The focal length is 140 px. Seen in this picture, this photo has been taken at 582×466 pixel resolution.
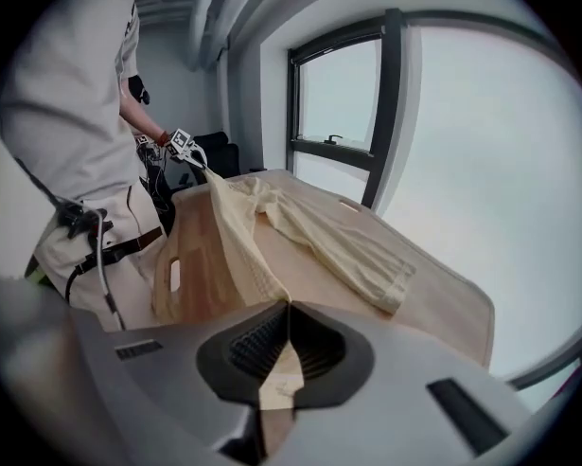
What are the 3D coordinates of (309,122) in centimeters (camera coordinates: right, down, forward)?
(16.9, -96.5, 105.7)

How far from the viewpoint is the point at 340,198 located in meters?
0.65

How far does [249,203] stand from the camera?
51.8 centimetres

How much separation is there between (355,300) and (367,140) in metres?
0.91

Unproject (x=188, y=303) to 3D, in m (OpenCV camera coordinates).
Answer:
(-0.217, 0.151, 0.247)

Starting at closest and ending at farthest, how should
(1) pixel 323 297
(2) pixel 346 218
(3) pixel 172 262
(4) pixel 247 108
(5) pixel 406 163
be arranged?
(1) pixel 323 297 < (3) pixel 172 262 < (2) pixel 346 218 < (5) pixel 406 163 < (4) pixel 247 108

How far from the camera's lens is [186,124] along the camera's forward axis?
52.88 inches

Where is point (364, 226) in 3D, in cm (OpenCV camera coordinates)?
(26.2, -2.1, 47.3)

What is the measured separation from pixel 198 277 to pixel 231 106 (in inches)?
74.44

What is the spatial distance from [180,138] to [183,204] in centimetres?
31.0

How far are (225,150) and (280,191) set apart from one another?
3.338 ft

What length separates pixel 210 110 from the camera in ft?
4.52

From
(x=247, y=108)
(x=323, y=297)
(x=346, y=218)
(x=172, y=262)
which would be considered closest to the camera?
(x=323, y=297)

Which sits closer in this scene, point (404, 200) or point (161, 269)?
point (161, 269)

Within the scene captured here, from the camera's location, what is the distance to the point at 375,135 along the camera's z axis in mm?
608

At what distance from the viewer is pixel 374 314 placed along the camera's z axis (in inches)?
9.42

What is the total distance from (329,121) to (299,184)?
62.5 centimetres

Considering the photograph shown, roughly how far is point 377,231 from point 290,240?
30.7cm

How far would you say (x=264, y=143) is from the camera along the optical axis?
1141 millimetres

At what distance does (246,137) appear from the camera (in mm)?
1403

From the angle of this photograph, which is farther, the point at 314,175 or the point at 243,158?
the point at 243,158

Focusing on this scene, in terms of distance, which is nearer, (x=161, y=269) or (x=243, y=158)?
(x=161, y=269)

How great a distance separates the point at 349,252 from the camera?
366mm
